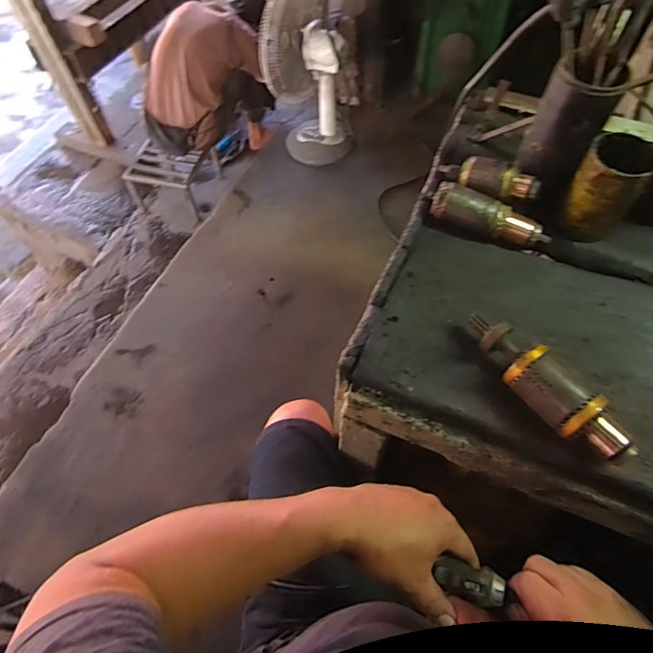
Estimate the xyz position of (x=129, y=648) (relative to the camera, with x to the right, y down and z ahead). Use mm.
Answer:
(-118, 193, 266)

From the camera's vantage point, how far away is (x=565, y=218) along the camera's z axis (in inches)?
23.28

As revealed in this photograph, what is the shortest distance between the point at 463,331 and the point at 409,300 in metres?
0.076

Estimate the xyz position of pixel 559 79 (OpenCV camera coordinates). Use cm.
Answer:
(26.3, -27.9, 50.1)

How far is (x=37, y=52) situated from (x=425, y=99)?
1.765 m

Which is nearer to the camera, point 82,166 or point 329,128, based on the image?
point 329,128

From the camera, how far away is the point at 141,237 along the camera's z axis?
6.911ft

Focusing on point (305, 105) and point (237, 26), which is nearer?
point (237, 26)

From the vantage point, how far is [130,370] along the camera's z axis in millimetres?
1452

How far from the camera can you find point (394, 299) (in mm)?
563

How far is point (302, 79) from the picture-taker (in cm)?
186.7

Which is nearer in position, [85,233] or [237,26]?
[237,26]

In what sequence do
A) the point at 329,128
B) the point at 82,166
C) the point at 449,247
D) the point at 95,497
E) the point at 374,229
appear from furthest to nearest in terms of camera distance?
the point at 82,166 > the point at 329,128 > the point at 374,229 > the point at 95,497 > the point at 449,247

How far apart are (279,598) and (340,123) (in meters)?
1.944

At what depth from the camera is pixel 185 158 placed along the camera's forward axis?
7.611ft

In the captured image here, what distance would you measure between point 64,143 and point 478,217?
257.2cm

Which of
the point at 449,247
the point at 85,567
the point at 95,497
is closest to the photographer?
the point at 85,567

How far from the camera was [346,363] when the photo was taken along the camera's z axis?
519mm

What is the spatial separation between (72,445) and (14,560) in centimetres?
30.5

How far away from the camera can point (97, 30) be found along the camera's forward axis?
1.931 m

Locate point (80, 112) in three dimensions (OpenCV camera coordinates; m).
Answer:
(-1.216, -1.060, 2.198)

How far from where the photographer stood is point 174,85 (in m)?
1.866

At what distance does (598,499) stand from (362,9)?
6.855ft
